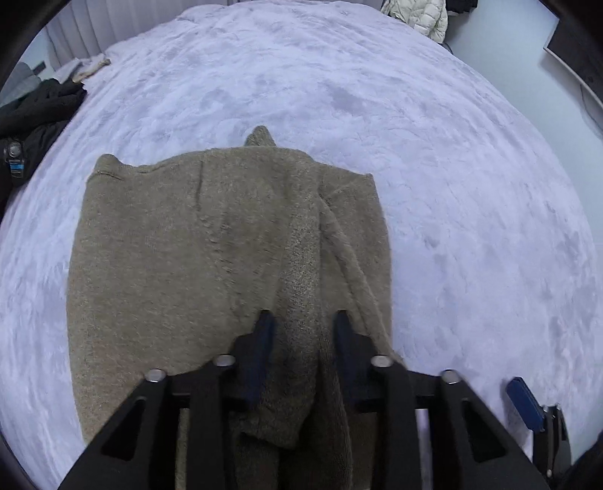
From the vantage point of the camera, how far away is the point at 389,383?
62 millimetres

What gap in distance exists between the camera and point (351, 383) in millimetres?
69

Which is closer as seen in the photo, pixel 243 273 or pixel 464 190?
pixel 243 273

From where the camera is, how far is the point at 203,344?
0.111 meters

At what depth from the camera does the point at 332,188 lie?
0.538ft

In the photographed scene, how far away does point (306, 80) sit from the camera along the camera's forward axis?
0.232 metres

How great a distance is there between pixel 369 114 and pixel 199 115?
0.194 meters

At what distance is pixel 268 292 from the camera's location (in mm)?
123

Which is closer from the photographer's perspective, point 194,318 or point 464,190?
point 194,318

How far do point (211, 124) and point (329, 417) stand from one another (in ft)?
0.910

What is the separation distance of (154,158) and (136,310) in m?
0.168

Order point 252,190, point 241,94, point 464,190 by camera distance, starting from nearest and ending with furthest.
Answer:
point 252,190, point 464,190, point 241,94

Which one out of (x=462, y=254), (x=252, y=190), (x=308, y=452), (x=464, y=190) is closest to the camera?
(x=308, y=452)

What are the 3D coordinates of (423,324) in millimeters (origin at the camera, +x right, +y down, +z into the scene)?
(87, 48, 147)

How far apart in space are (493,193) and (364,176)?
171mm

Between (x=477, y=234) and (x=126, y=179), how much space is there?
31.9 cm

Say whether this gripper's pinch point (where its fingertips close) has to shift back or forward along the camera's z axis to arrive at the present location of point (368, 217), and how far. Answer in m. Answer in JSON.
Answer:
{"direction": "forward", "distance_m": 0.026}

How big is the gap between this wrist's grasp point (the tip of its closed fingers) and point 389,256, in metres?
0.071

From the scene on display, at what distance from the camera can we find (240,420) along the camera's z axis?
94 mm

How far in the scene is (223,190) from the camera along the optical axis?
0.137 metres

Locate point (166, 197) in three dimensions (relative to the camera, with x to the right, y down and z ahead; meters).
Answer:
(-0.096, -0.042, 0.140)

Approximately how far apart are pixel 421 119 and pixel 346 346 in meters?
0.268

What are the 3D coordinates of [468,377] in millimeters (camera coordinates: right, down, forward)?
(128, 92, 129)

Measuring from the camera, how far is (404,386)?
6.0cm

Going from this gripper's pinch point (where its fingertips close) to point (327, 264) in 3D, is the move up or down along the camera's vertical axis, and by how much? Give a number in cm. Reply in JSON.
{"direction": "up", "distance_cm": 3.1}

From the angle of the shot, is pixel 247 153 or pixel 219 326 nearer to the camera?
pixel 219 326

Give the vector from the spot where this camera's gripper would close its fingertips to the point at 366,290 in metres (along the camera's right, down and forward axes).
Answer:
(0.037, -0.016, 0.002)
